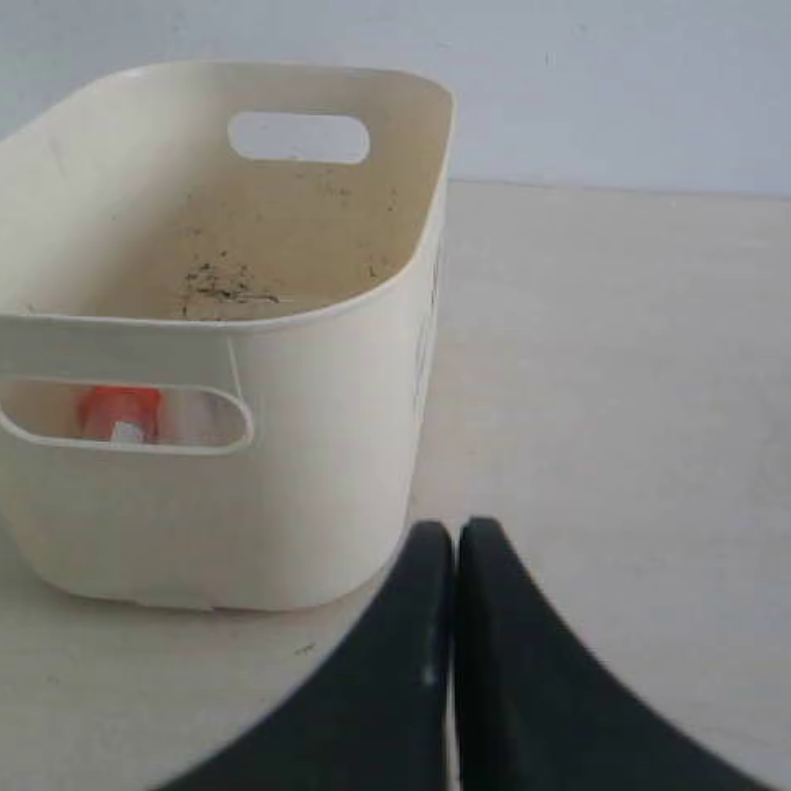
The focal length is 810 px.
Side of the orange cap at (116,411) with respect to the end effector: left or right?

Left, that's it.

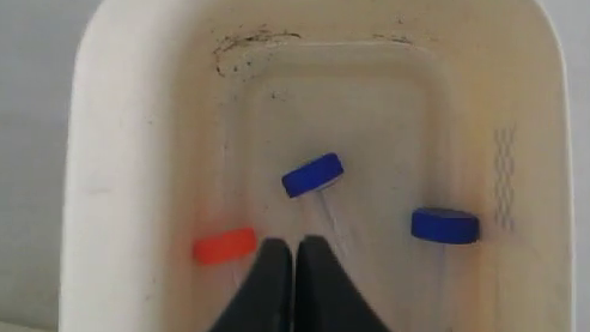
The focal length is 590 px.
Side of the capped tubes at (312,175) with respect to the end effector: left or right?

Right, that's it.

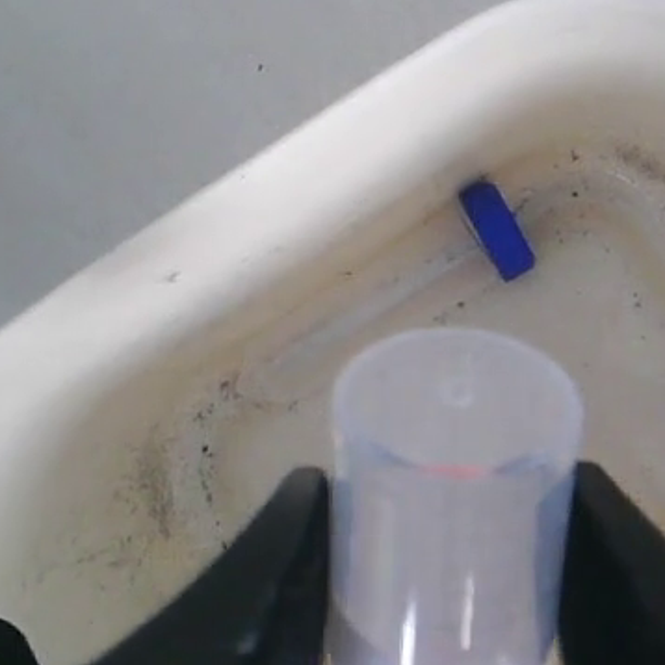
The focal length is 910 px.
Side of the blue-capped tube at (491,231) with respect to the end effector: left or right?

Right, that's it.

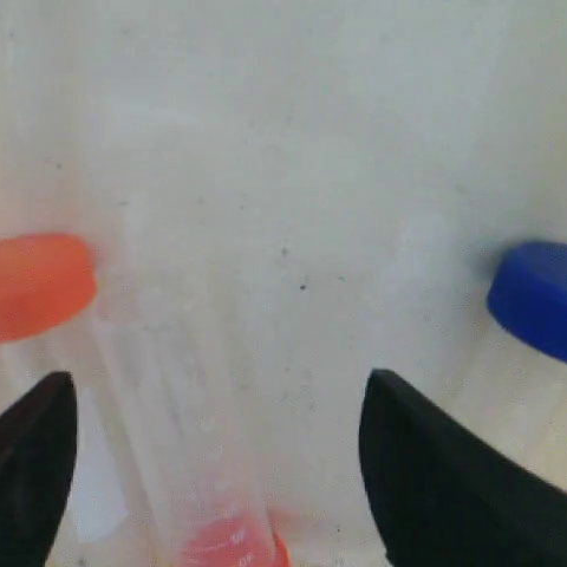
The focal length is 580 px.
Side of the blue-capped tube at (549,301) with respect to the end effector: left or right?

Right, that's it.

